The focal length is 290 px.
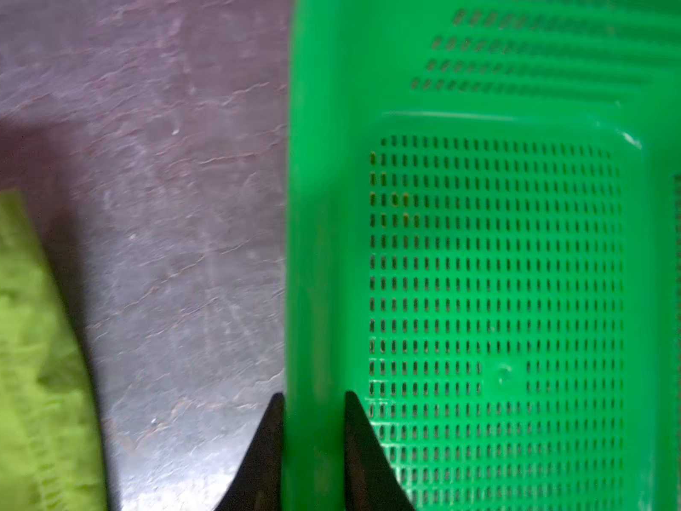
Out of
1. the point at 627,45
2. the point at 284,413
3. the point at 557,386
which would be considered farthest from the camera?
the point at 557,386

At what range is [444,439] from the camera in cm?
16.3

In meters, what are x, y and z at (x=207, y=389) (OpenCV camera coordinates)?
(-0.078, 0.073, 0.161)

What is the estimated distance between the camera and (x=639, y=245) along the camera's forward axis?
0.198 metres

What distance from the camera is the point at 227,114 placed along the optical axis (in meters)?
0.164

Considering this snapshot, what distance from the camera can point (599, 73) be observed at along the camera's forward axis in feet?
0.520

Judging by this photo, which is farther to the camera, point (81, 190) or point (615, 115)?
point (615, 115)

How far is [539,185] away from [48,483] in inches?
12.13

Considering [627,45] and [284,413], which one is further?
[627,45]

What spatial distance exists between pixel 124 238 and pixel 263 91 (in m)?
0.115

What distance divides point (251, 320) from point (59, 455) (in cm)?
11.3

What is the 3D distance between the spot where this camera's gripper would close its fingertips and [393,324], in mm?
79

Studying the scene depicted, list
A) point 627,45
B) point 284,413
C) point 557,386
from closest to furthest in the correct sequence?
point 284,413
point 627,45
point 557,386

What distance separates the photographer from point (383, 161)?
16.6 centimetres

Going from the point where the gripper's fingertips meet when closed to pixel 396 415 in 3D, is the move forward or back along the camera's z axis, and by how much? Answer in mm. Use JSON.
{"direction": "forward", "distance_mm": 61}

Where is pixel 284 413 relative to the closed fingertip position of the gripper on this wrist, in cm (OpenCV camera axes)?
(-0.5, -0.7, -1.5)

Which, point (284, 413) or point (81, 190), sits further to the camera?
point (81, 190)

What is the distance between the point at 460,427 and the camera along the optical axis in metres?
0.166

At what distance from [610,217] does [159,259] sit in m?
0.273

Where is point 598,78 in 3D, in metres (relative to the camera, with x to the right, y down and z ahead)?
(0.132, -0.086, 0.162)

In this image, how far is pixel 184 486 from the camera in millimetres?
158

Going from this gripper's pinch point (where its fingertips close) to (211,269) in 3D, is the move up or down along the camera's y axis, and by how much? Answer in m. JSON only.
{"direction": "up", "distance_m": 0.041}

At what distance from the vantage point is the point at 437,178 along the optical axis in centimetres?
17.2

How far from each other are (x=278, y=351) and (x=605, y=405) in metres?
0.194

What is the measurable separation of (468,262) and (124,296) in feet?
0.651

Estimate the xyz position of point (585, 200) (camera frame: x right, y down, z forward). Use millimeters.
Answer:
(147, -32, 191)

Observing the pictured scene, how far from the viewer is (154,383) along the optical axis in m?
0.155
